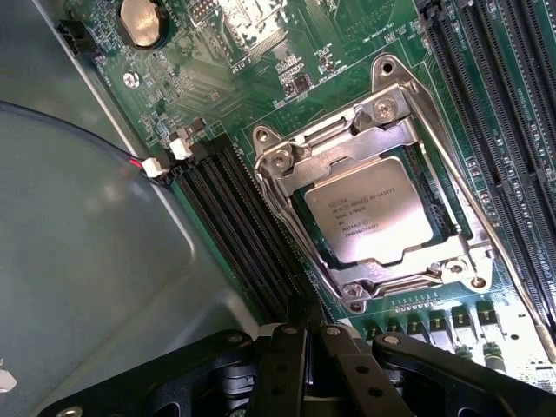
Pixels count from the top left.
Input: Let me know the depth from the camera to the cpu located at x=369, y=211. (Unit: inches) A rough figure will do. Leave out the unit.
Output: 6
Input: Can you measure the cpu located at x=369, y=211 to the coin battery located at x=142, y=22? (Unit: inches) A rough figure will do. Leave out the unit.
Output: 5
